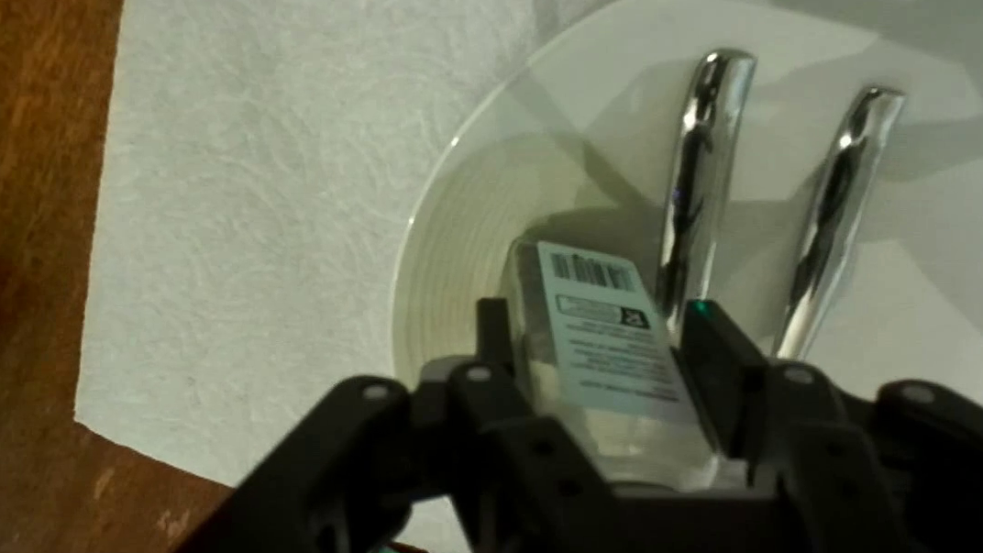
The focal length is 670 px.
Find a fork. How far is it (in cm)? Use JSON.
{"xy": [843, 205], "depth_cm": 19.9}
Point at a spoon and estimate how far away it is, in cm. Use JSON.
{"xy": [705, 175], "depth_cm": 19.9}
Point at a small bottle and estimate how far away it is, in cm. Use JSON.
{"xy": [613, 331], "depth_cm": 16.3}
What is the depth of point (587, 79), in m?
0.184
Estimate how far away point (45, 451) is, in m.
0.277
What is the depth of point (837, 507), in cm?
8.4
